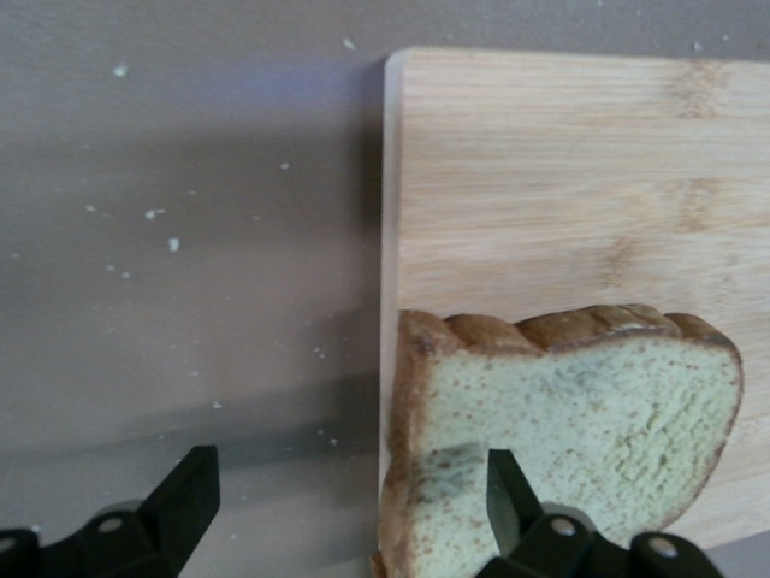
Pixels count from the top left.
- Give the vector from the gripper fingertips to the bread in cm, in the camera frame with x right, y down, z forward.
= [8.8, -2.2, -0.3]
